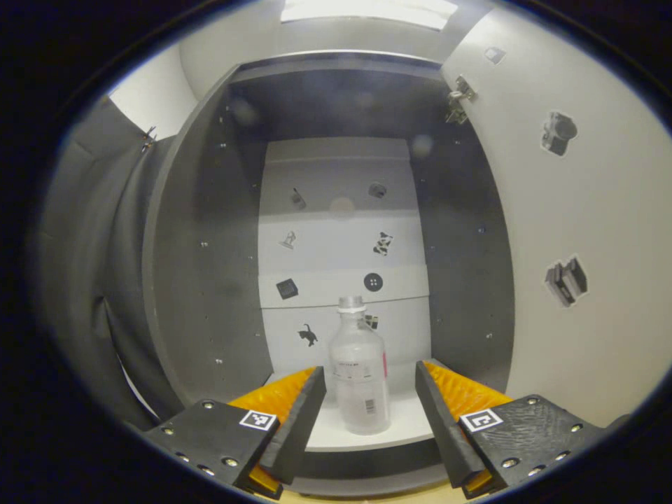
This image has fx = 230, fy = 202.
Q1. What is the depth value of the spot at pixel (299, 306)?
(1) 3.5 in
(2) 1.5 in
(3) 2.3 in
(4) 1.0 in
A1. (1)

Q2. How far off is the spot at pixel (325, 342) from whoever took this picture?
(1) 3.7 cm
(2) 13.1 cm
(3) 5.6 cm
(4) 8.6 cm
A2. (4)

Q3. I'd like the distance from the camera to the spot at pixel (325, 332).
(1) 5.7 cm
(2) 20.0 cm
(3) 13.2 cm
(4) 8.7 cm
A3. (4)

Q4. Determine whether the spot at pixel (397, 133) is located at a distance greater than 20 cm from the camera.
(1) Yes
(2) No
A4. (2)

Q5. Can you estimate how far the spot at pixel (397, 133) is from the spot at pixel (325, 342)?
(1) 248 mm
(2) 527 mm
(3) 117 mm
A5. (3)

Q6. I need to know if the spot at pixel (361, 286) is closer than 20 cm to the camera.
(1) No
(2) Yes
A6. (2)

